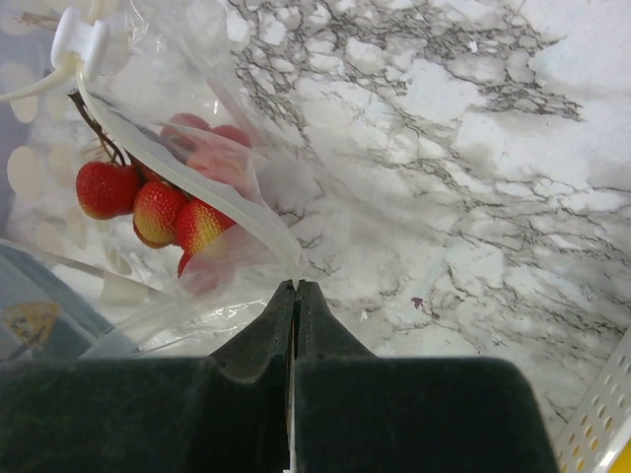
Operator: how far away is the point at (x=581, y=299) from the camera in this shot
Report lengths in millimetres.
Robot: It's roughly 262 millimetres from the lens.
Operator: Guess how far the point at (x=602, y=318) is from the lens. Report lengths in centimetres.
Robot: The point at (x=602, y=318) sits about 25.7 centimetres away.
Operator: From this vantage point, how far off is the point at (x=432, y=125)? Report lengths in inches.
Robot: The depth is 11.7 inches.
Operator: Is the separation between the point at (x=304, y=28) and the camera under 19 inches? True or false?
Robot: true
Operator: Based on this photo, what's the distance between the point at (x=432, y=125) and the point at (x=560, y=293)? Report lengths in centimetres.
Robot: approx 15.2 centimetres
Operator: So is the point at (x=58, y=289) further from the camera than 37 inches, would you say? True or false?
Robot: false
